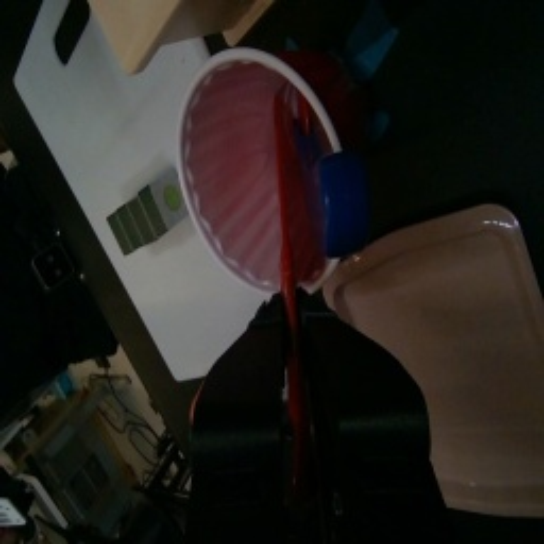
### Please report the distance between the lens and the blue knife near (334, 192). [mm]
Approximately 106 mm.

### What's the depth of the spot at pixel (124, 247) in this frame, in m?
Somewhere near 0.38 m.

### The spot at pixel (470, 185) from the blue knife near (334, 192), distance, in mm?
About 168 mm apart.

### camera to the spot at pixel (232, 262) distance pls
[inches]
Close to 8 in.

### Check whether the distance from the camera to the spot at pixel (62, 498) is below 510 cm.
Yes.

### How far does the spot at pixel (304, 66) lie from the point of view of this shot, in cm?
Close to 16 cm.

